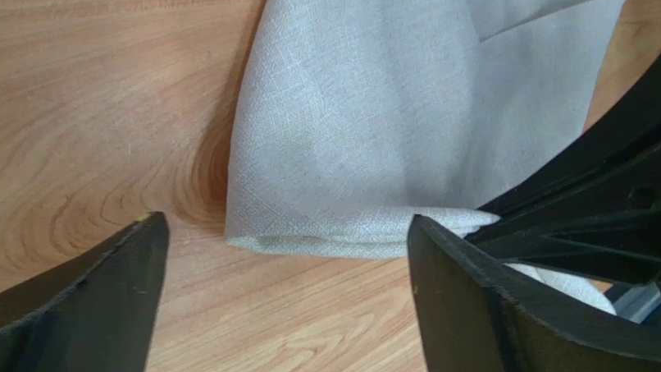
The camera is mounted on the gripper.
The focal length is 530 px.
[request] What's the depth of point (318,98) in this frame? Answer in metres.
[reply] It's about 0.208 metres away.
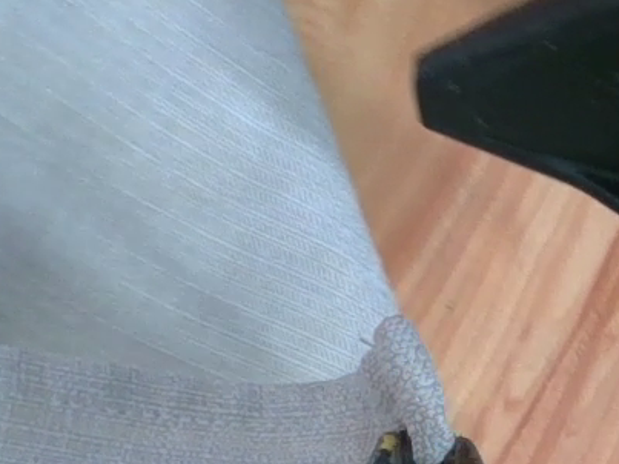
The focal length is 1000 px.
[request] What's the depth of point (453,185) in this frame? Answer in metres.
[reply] It's about 0.260 metres away.
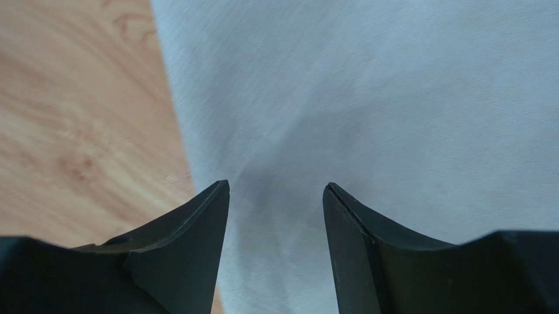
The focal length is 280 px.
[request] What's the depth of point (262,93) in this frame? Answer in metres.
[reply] It's about 0.169 metres away.
